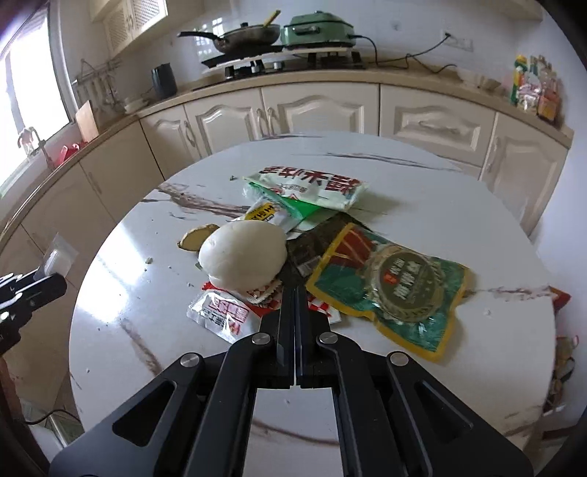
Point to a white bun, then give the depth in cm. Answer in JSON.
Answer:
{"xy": [241, 252], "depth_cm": 16.1}

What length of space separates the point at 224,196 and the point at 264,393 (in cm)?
23.2

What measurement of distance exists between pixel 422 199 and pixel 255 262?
0.20 m

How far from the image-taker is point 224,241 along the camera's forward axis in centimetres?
16.4

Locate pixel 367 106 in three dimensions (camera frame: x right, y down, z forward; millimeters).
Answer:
(241, -411, 600)

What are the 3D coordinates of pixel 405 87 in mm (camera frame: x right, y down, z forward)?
(341, -444, 505)

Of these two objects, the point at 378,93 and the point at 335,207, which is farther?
the point at 378,93

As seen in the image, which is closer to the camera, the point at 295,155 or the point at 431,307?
the point at 431,307

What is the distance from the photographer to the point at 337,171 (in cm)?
28.4

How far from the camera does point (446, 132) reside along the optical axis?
542 mm

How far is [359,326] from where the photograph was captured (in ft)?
0.47

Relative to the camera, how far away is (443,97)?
468mm

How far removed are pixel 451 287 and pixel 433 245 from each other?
1.95 inches

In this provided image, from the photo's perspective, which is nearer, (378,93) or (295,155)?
(295,155)

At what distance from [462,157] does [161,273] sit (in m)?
0.86

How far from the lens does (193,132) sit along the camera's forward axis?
2.962 ft

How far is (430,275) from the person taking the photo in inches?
5.97

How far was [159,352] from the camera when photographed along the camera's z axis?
0.470 feet

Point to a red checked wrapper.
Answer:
[323, 306]
